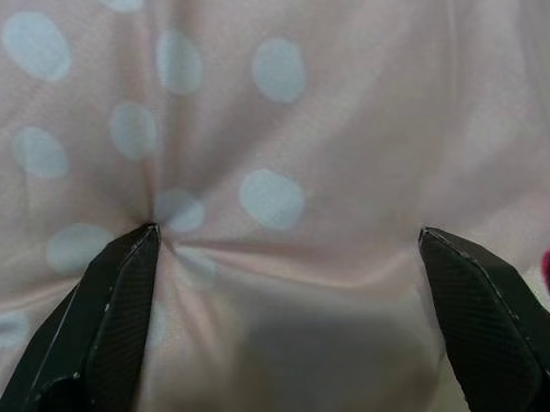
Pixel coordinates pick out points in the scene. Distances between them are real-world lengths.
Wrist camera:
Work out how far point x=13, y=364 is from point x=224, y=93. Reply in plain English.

~7.0 cm

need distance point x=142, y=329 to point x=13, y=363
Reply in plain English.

Best guess: 2.6 cm.

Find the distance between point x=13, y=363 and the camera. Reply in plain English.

It's 8.8 cm away.

